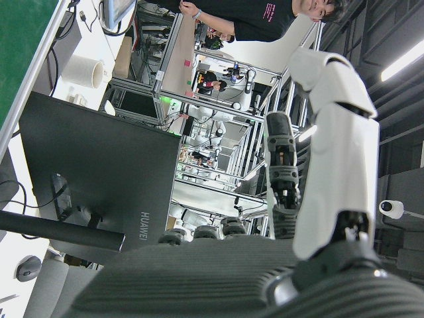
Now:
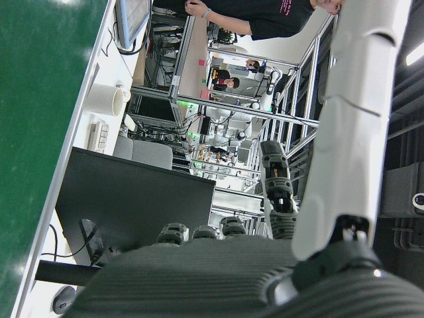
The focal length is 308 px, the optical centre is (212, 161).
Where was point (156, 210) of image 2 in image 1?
[125, 164]
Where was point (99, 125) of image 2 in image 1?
[78, 98]
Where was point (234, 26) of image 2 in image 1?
[220, 26]
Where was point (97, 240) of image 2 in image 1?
[65, 198]
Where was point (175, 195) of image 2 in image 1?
[143, 148]
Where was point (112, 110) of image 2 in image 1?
[91, 83]
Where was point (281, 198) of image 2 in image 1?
moved
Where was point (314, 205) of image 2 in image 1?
on the gripper
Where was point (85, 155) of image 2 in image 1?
[59, 103]
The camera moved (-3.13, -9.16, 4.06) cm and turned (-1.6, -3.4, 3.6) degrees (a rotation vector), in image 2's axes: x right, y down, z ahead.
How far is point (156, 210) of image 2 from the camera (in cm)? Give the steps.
Match in image 1: (125, 164)
Lens distortion: small
With the camera's turn undone = (125, 164) rotated by (1.6, 3.4, -3.6) degrees = (145, 160)
Parallax in y = 160 - 210 = -50 px
Pixels from centre = 160 - 161 = -1 px
Depth = (focal length · move down - pixels from centre · move ahead) / parallax = (308 · (-9.16) - (-1) · 4.06) / (-50) = (-2821.28 - (-4.06)) / (-50) = -2817.22 / (-50) = 56.3 cm
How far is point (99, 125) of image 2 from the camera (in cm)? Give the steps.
Match in image 1: (78, 98)
Lens distortion: small
With the camera's turn undone = (78, 98) rotated by (1.6, 3.4, -3.6) degrees = (95, 98)
Parallax in y = 98 - 125 = -27 px
Pixels from centre = 98 - 161 = -63 px
Depth = (focal length · move down - pixels from centre · move ahead) / parallax = (308 · (-9.16) - (-63) · 4.06) / (-27) = (-2821.28 - (-255.78)) / (-27) = -2565.5 / (-27) = 95.0 cm
